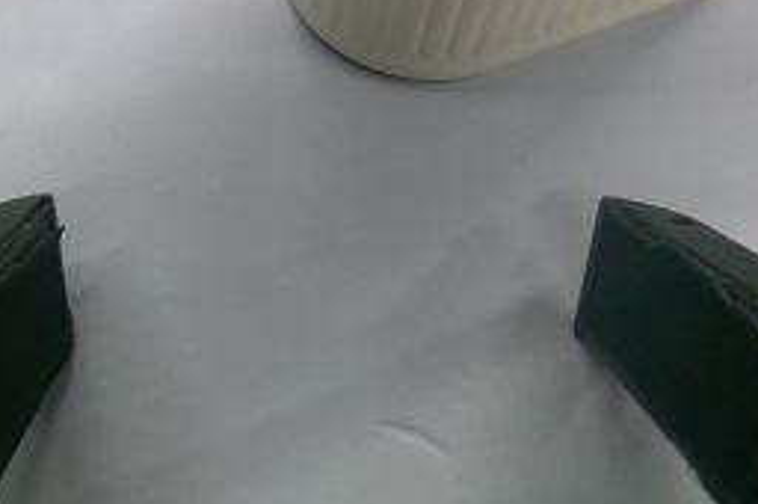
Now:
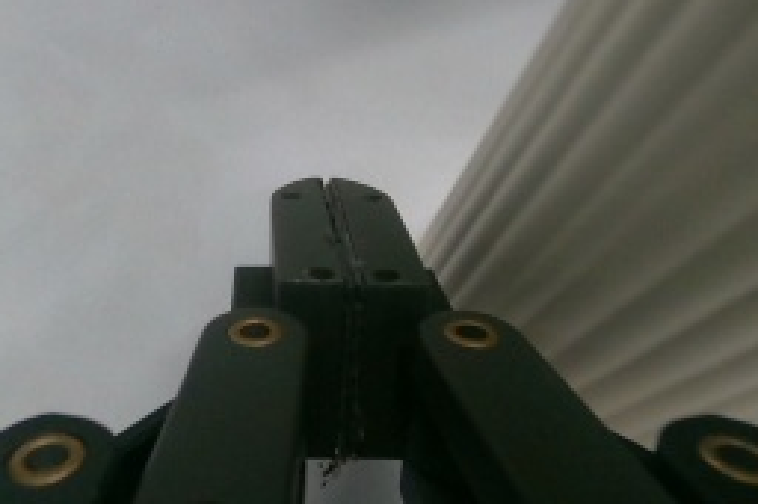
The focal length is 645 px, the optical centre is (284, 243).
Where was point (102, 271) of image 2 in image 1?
out of view
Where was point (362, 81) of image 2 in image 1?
out of view
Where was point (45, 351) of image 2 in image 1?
out of view
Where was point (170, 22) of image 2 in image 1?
out of view
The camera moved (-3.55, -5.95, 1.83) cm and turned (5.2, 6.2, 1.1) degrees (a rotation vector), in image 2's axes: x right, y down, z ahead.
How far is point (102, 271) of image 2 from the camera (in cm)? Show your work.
Same point in image 1: out of view, so can't triangulate
Depth ≈ 11.9 cm
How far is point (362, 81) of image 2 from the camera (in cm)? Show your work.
Same point in image 1: out of view, so can't triangulate
Depth ≈ 14.8 cm
